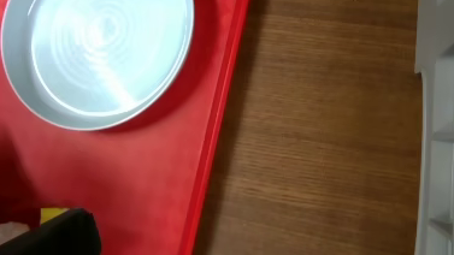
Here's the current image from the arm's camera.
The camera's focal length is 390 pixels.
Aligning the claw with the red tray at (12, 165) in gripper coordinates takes 24.3 centimeters to the left and 14.1 centimeters down.
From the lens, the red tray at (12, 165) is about 35.3 centimeters away.
